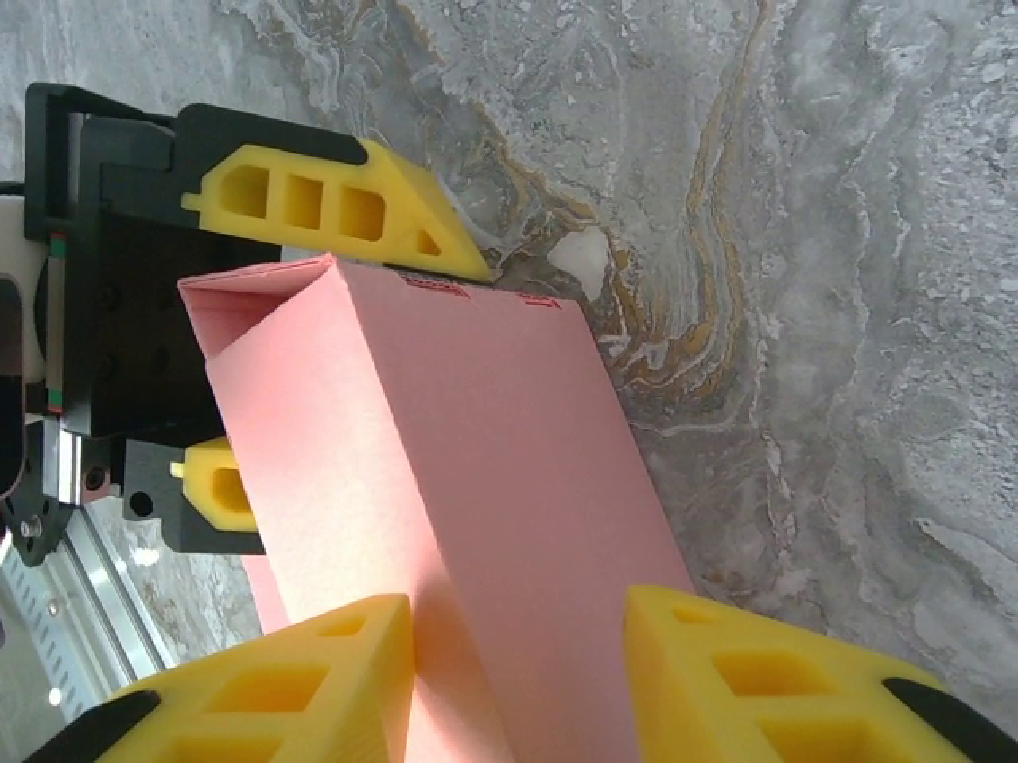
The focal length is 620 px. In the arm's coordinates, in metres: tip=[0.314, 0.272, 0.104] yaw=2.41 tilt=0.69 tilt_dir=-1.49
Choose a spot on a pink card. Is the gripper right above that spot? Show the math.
Pink card: pixel (430, 429)
Where the gripper would land: (523, 613)
Error right in the picture ≈ -0.015 m
Error up in the picture ≈ 0.028 m
Picture right, in the arm's axes = (cos(yaw), sin(yaw)) = (cos(2.41), sin(2.41)) = (-0.744, 0.668)
Picture up, in the arm's axes = (-sin(yaw), cos(yaw)) = (-0.668, -0.744)
Move = error right × picture right + error up × picture up = -0.015 × (-0.744, 0.668) + 0.028 × (-0.668, -0.744) = (-0.008, -0.031) m
Target = tip + move = (0.314, 0.272) + (-0.008, -0.031) = (0.306, 0.241) m
Distance to move = √((-0.008)² + (-0.031)²) = 0.032 m
Lined up (within 0.02 m)? 0.032 ≥ 0.02, so no
